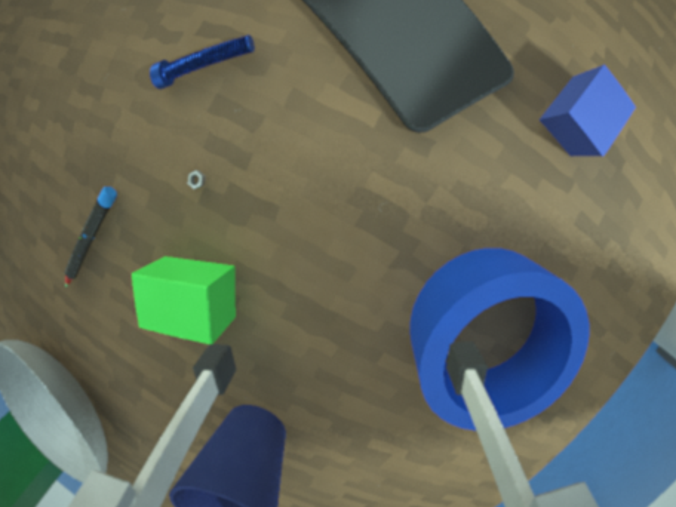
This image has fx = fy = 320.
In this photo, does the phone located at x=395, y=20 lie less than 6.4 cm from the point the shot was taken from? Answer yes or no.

no

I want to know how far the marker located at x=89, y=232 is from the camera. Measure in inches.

approximately 7.4 in

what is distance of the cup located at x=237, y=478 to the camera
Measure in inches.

approximately 5.9 in

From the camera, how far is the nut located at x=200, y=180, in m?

approximately 0.178 m

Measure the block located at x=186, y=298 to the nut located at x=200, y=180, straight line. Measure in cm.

approximately 7.0 cm

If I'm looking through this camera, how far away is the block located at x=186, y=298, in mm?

approximately 161 mm

